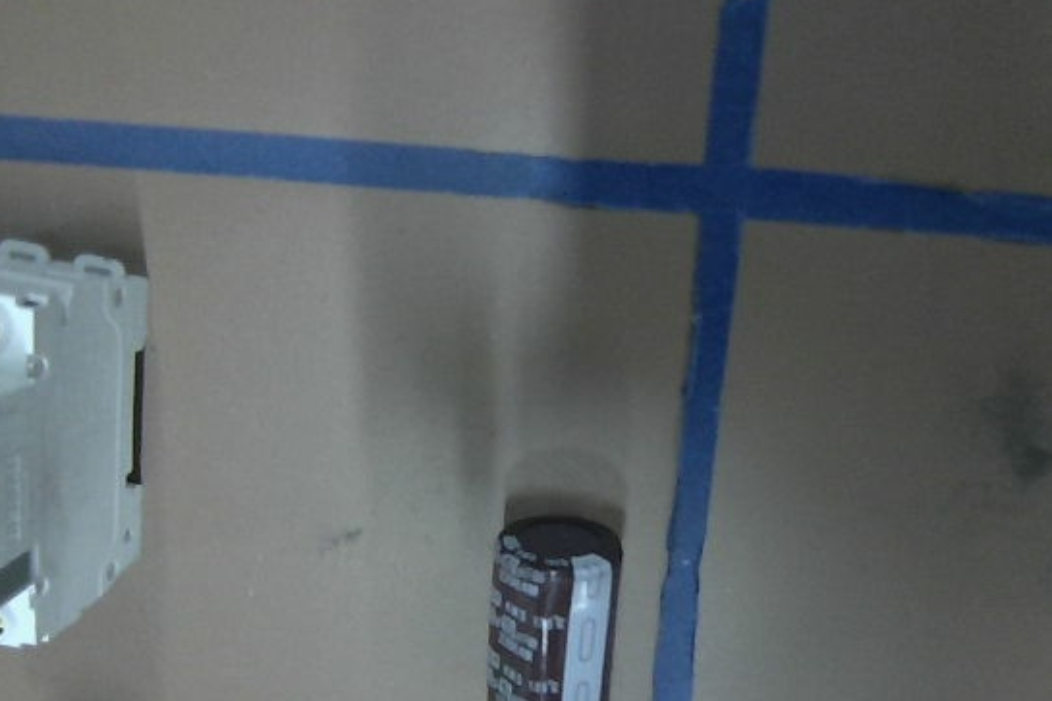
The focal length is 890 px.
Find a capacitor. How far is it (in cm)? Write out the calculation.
Pixel: (554, 562)
Edge pixels: (489, 635), (610, 646)
Size in pixels = √((610 - 489)² + (646 - 635)²) = 121 px
Actual size ≈ 2.8 cm
Distance from the camera = focal length · actual size / size in pixels = 890 · 2.8 / 121 = 20.6 cm
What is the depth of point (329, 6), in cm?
18.9
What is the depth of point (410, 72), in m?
0.192
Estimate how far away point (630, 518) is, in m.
0.220
